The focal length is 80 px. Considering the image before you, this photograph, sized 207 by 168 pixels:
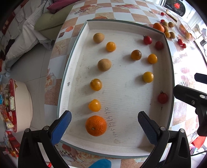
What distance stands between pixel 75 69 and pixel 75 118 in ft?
0.342

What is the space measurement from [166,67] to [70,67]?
20.6 centimetres

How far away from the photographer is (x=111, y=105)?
0.144 meters

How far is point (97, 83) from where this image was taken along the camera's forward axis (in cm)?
13.4

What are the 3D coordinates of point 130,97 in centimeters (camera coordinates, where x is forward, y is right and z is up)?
(14.3, 4.9, -1.8)

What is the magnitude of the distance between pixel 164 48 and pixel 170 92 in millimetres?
110

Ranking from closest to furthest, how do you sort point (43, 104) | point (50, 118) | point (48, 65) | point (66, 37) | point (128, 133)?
point (128, 133), point (50, 118), point (66, 37), point (43, 104), point (48, 65)

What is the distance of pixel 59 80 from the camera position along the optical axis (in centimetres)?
16.6

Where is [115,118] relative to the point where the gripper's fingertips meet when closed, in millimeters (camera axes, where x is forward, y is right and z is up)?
(9, 22, -22)

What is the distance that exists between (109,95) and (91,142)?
106mm

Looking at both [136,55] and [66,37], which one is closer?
[136,55]

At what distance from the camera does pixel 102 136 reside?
13.7 cm

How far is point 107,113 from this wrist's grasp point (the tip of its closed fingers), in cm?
1.8

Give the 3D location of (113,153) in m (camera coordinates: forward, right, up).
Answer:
(0.110, 0.017, -0.121)

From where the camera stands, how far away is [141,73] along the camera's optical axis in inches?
5.81

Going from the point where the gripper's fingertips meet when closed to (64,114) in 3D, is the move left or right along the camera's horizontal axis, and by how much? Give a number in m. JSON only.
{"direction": "left", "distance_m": 0.051}

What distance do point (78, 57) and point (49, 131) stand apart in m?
0.158

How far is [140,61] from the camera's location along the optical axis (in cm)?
15.2

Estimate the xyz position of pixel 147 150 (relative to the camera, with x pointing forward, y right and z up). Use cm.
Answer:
(11.5, 9.5, -13.6)

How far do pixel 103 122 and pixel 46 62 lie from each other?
1.131 m

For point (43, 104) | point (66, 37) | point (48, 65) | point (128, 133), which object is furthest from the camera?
point (48, 65)

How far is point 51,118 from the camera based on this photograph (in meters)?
0.157

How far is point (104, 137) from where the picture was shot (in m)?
0.136

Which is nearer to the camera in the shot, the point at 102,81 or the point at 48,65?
the point at 102,81

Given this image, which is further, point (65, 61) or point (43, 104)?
point (43, 104)

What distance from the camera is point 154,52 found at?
0.501ft

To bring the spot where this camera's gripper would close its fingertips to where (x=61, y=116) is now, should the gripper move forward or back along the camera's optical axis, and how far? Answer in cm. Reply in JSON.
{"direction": "back", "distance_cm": 4.7}
